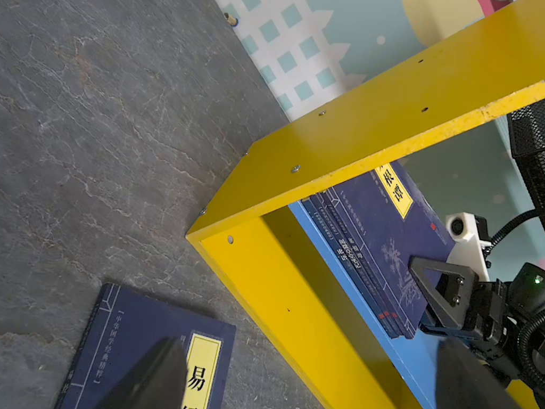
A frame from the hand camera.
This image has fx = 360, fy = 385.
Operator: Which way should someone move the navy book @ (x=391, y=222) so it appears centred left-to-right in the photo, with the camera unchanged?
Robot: left
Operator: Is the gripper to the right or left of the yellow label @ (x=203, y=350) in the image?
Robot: right
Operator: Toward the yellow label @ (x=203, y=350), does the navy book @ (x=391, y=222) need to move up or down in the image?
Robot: down
